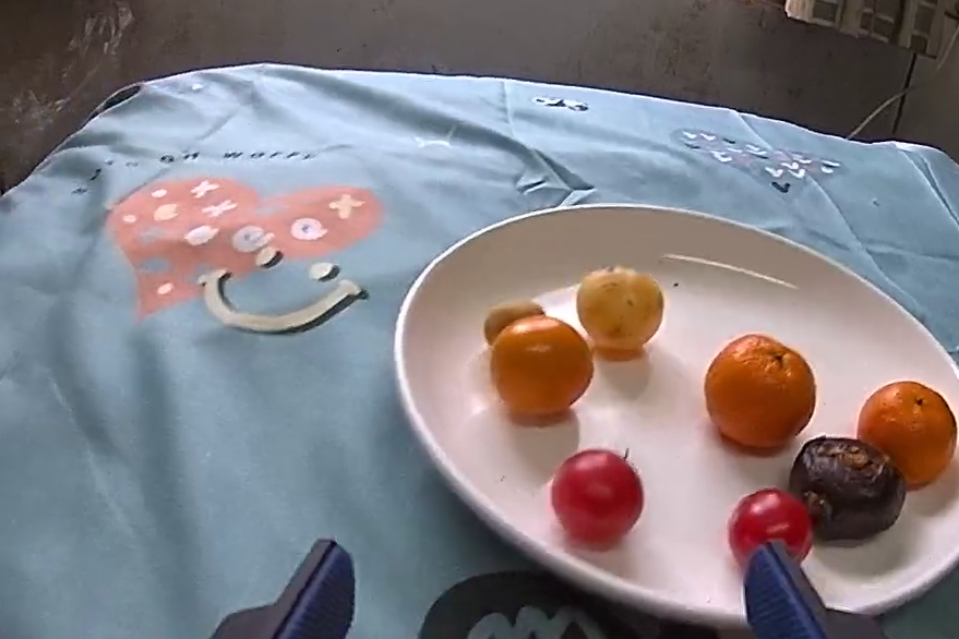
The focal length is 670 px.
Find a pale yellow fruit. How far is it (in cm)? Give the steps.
Position in the image: (616, 308)
Edges: (613, 269), (631, 358)
Size in pixels = √((631 - 613)² + (358 - 269)²) = 91 px
Real size ≈ 4.0 cm
Depth = focal length · real size / size in pixels = 670 · 4.0 / 91 = 29.5 cm
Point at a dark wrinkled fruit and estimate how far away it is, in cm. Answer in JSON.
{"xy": [847, 487], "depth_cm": 21.8}
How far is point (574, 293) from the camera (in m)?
0.328
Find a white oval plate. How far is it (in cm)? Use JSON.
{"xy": [766, 257], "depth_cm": 35.3}
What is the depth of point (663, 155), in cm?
48.8
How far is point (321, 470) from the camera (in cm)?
22.5
